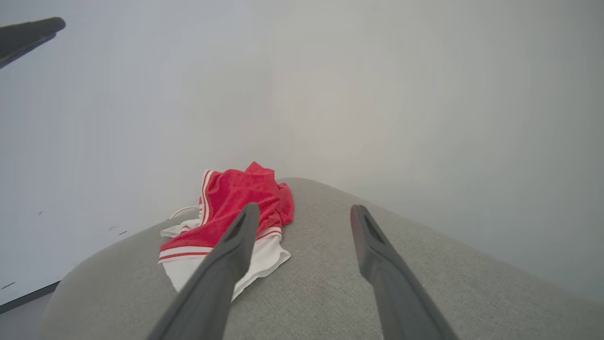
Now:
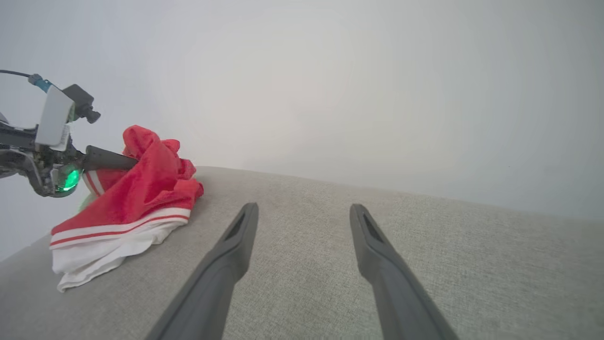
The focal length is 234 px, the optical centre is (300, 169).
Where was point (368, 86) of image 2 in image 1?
[550, 153]
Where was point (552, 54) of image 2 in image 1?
out of view
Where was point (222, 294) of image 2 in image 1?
on the gripper
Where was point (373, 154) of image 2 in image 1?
[526, 232]
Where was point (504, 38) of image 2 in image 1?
out of view
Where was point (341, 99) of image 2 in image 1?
[503, 158]
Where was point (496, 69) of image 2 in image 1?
out of view
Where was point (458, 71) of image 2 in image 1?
out of view
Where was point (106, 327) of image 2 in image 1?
out of view
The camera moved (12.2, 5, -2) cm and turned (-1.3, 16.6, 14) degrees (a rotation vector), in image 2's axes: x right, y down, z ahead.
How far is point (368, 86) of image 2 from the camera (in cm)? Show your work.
Same point in image 1: (550, 153)
Lens distortion: too large to triangulate
Estimated depth ≈ 45.5 cm
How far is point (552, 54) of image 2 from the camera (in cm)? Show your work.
Same point in image 1: out of view, so can't triangulate
Estimated depth ≈ 29.9 cm
